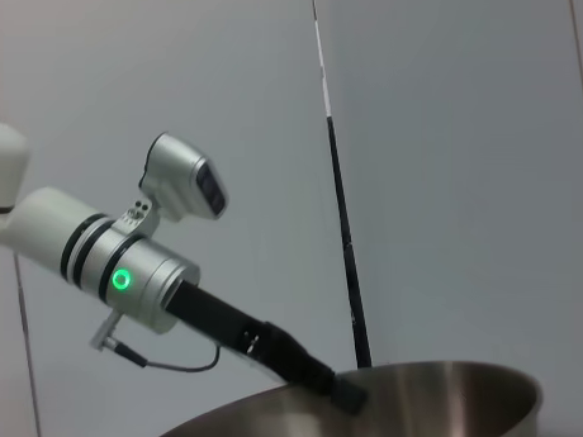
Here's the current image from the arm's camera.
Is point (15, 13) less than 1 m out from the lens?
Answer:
Yes.
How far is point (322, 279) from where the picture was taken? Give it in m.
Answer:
0.988
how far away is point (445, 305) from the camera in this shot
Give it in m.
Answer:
0.871
